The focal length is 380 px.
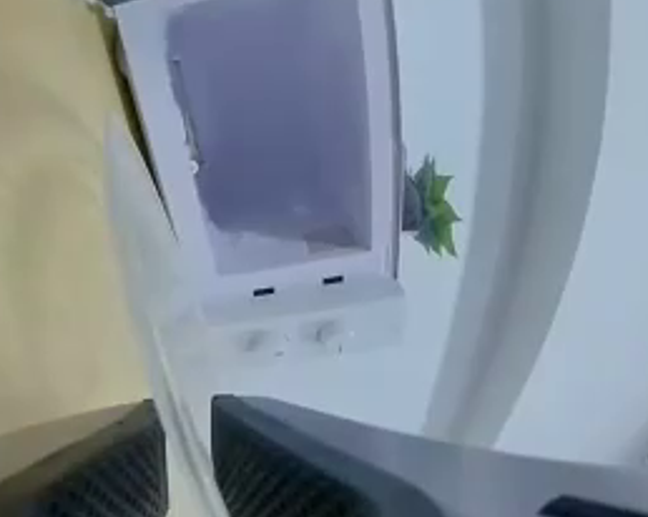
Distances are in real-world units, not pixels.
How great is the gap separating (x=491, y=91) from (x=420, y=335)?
566mm

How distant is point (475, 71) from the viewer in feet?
2.262

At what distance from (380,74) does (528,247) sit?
60.7 cm

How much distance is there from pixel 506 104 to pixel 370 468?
827 millimetres

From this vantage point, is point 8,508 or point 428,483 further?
point 428,483

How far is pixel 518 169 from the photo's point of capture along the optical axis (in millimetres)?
817

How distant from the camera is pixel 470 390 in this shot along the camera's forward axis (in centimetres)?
101.5

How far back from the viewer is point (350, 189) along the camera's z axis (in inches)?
17.40

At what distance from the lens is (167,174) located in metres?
0.354

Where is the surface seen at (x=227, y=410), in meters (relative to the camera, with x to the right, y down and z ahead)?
(-0.025, 0.043, 0.100)

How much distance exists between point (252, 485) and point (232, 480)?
0.010m

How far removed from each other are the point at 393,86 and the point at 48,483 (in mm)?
402

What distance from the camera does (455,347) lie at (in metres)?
1.036

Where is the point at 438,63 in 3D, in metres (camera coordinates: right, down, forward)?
(0.222, -0.339, 0.660)

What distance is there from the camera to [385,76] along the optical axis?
14.37 inches

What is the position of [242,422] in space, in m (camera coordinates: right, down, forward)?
(-0.019, 0.044, 0.095)

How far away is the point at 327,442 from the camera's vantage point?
8.7 cm

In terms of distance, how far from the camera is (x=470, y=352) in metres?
1.012

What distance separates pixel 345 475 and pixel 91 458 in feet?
0.179
